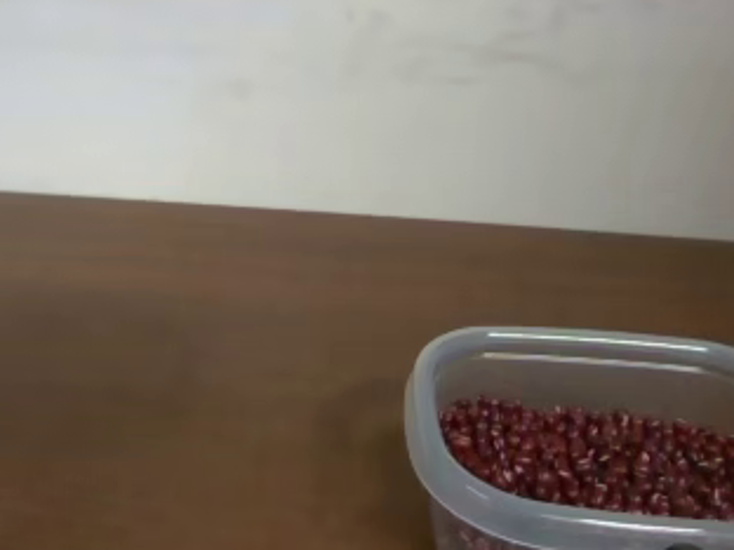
The point at (83, 83) is how far from the camera?
Options: 581 millimeters | 883 millimeters
581 millimeters
The point at (285, 236) is how far from the camera?
Options: 231 millimeters | 587 millimeters | 368 millimeters
587 millimeters
The point at (29, 471) is how far from the camera?
Options: 337 millimeters | 230 millimeters
337 millimeters
The point at (184, 313) is how far from the camera?
Options: 234 millimeters | 116 millimeters | 58 millimeters | 471 millimeters
471 millimeters
The point at (114, 304) is how far from the camera?
Options: 475 millimeters | 229 millimeters
475 millimeters
The point at (50, 485) is how far from the camera?
Options: 230 millimeters | 160 millimeters | 330 millimeters
330 millimeters
